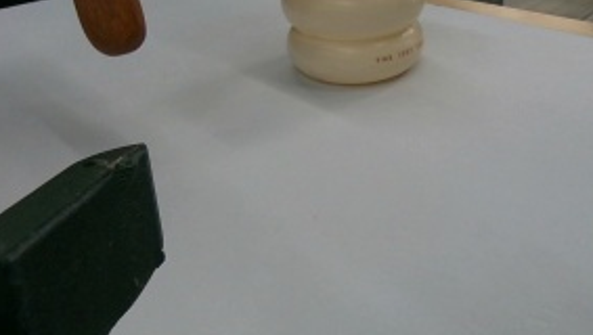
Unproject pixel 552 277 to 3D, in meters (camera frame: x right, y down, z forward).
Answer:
(0.102, 0.044, 0.171)

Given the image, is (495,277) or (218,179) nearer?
(495,277)

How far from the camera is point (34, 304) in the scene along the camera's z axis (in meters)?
0.062

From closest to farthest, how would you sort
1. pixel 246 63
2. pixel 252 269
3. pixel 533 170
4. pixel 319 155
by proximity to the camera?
pixel 252 269 < pixel 533 170 < pixel 319 155 < pixel 246 63

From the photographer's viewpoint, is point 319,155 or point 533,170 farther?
point 319,155

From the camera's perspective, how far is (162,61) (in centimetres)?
39.6

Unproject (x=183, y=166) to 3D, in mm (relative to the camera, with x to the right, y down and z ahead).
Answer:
(-62, -1, 265)

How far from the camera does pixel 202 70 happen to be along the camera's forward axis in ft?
1.221

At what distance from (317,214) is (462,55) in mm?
212

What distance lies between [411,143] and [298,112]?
0.082 metres

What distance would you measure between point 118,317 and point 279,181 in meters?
0.165

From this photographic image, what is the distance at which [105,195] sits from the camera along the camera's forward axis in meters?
0.078

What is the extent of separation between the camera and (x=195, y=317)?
0.180m

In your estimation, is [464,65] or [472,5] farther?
[472,5]

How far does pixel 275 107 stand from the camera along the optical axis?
31.1 centimetres

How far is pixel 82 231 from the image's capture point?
0.234ft

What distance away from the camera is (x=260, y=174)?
0.251 m

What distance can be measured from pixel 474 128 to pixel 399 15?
9.1cm

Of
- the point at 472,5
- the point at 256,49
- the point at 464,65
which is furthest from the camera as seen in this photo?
the point at 472,5

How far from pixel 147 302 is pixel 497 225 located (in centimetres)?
15.2

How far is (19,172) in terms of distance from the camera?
27.8 cm

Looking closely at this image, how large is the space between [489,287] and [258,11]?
0.396 m

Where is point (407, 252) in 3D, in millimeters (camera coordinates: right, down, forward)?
(48, 36, 192)
